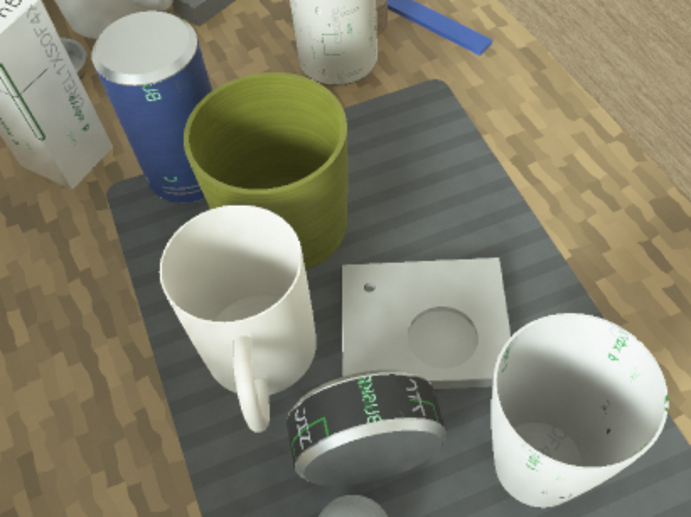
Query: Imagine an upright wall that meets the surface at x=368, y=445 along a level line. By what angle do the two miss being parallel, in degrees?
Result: About 0 degrees
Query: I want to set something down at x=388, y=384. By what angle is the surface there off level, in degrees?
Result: About 21 degrees
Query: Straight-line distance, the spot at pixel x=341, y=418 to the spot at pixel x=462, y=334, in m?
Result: About 0.137 m
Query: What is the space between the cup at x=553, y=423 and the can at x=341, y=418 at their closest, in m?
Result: About 0.024 m
